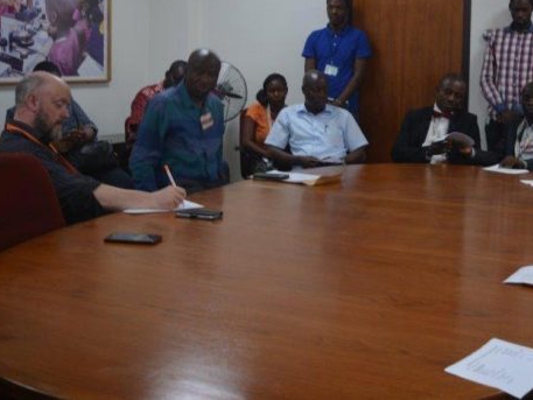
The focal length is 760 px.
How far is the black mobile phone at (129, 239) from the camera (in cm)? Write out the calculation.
Edge pixels: (105, 237), (161, 239)
Actual span across the line of sight ≈ 16.6 cm
Span in the image = √((161 − 105)² + (239 − 237)²) = 56 px
Distance = focal length × actual span ÷ span in the image = 760 × 16.6 ÷ 56 = 225.3 cm
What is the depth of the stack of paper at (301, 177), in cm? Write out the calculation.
Edge pixels: (268, 172), (343, 168)
Actual span across the line of sight ≈ 35.4 cm
Span in the image = √((343 − 268)² + (172 − 168)²) = 75 px
Distance = focal length × actual span ÷ span in the image = 760 × 35.4 ÷ 75 = 358.7 cm
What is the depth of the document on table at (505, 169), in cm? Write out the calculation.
Edge pixels: (484, 167), (526, 173)
Actual span across the line of sight ≈ 23.2 cm
Span in the image = √((526 − 484)² + (173 − 167)²) = 42 px
Distance = focal length × actual span ÷ span in the image = 760 × 23.2 ÷ 42 = 419.8 cm
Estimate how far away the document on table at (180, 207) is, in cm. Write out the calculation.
Edge pixels: (122, 211), (199, 203)
Actual span across the line of sight ≈ 27.6 cm
Span in the image = √((199 − 122)² + (211 − 203)²) = 77 px
Distance = focal length × actual span ÷ span in the image = 760 × 27.6 ÷ 77 = 272.4 cm
